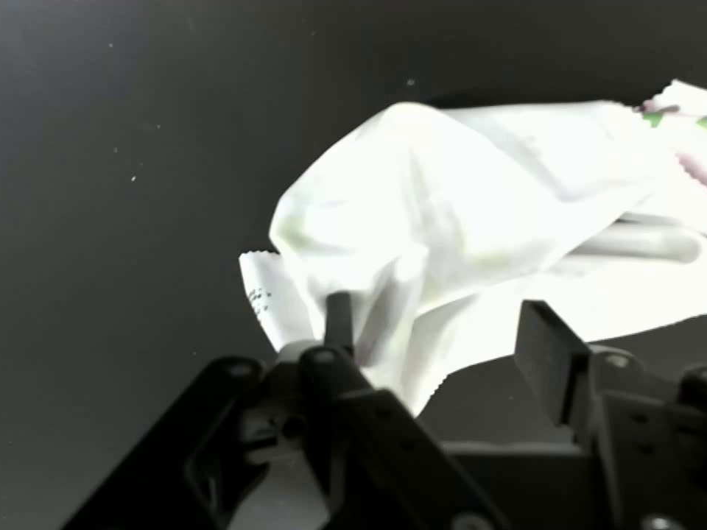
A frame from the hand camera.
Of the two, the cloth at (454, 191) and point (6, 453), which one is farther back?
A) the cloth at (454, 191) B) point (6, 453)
B
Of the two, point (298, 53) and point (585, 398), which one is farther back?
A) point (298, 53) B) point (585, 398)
A
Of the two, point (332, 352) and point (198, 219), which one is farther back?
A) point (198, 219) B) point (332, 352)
A
